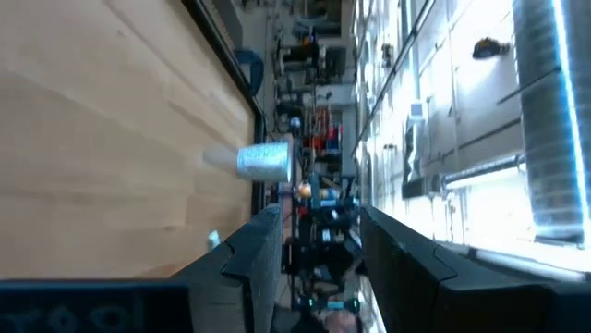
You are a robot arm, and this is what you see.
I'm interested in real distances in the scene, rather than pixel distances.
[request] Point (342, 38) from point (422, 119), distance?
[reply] I get 6.0 ft.
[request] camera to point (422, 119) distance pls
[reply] Somewhere near 12.2 ft.
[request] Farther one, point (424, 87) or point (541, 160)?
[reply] That would be point (424, 87).
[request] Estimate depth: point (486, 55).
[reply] 8.5 ft.
